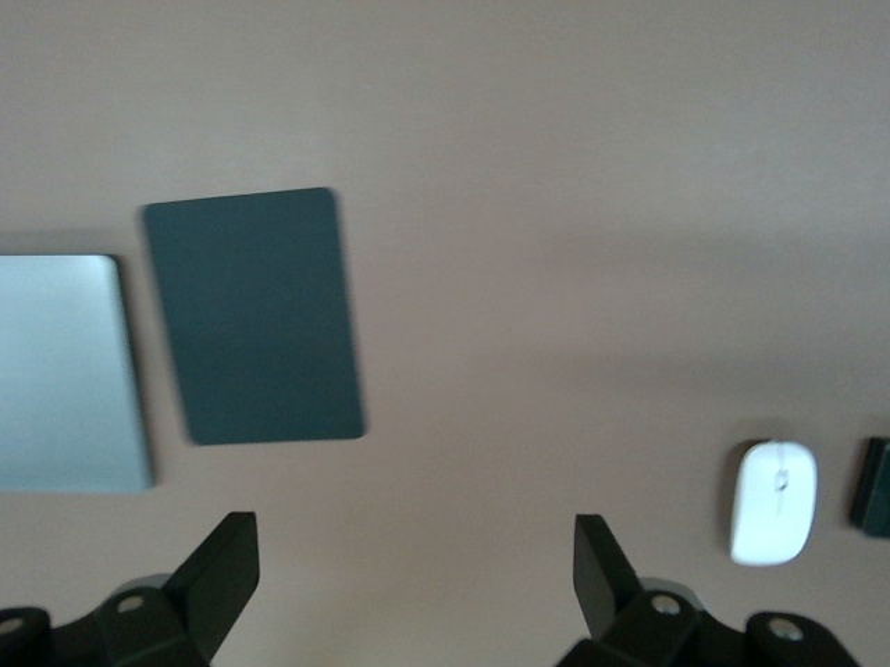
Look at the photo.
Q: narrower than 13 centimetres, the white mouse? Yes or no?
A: yes
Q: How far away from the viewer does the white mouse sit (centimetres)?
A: The white mouse sits about 42.9 centimetres away.
